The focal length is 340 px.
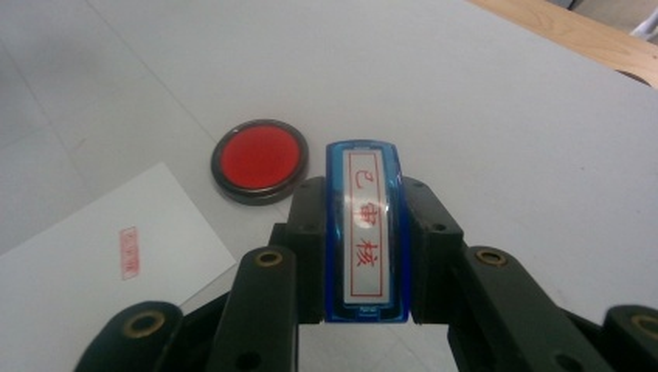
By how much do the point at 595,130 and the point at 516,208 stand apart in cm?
10.3

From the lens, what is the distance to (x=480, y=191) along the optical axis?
230mm

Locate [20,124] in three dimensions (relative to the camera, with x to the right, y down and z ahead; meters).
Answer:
(-0.256, -0.051, 0.279)

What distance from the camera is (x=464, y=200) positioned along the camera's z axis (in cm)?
22.7

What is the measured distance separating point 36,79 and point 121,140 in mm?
130

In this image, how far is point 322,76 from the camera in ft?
0.982

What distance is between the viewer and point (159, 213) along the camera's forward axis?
0.230 m

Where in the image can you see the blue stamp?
(367,233)

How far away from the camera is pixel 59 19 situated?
0.360 metres

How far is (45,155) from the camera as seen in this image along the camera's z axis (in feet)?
0.857

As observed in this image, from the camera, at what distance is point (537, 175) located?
9.27 inches

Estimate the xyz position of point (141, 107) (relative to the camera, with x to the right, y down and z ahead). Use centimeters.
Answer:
(-15.9, -6.6, 28.6)

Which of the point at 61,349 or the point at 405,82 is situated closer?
the point at 61,349

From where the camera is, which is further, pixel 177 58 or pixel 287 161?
pixel 177 58

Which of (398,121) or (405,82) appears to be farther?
(405,82)

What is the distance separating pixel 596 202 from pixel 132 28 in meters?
0.439

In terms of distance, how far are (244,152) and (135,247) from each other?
3.69 inches

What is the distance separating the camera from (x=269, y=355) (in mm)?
46
